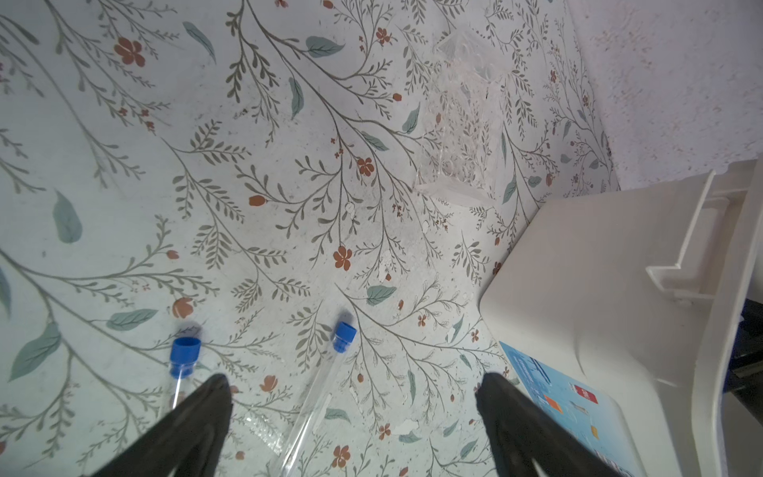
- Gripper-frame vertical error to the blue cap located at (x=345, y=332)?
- 7.4 cm down
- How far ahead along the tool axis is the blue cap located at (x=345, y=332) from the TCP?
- 9.9 cm
